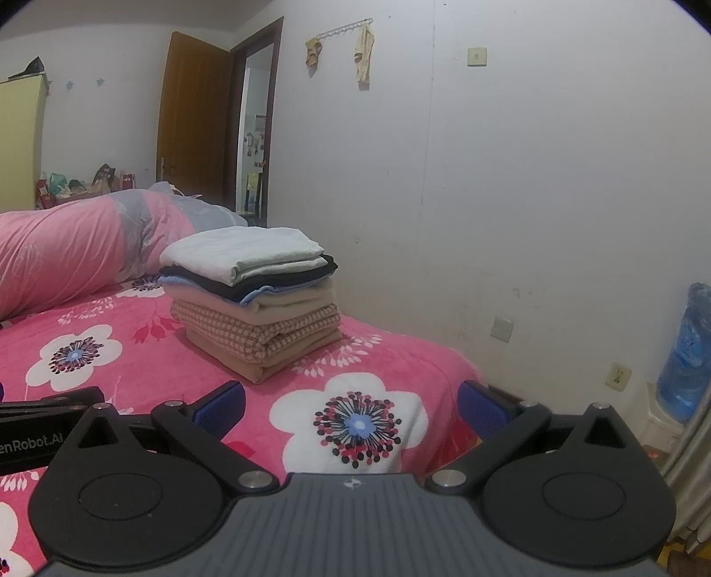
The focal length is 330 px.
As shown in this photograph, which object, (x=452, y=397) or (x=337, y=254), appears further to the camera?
(x=337, y=254)

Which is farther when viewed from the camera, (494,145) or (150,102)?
(150,102)

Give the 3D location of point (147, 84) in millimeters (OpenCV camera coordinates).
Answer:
(-1600, -1723, 1791)

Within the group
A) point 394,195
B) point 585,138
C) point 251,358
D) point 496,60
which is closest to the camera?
point 251,358

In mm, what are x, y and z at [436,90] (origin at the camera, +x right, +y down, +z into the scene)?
(341, -877, 1125)

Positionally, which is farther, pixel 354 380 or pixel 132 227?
pixel 132 227

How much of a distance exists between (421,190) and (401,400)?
104.4 cm

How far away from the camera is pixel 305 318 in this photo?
567mm

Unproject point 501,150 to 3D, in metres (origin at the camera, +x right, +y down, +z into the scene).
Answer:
(0.536, -0.560, 1.030)

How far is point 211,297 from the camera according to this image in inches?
19.02

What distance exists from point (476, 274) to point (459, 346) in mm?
316

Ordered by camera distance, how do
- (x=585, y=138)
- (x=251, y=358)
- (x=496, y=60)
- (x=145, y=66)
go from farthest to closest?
(x=145, y=66) → (x=496, y=60) → (x=585, y=138) → (x=251, y=358)

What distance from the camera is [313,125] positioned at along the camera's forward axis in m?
1.67

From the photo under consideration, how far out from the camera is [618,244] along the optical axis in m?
0.81

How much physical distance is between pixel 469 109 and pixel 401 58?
441 millimetres

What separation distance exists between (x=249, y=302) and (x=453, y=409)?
1.203 feet

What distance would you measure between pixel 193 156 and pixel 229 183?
51.1 centimetres

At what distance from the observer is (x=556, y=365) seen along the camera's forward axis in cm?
105.6

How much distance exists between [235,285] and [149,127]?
246.4 centimetres

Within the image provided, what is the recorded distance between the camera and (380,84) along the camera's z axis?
1297mm

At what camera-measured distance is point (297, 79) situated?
5.469 ft

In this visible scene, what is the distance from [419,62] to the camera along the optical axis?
1.13 m

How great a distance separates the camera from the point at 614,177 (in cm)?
76.9
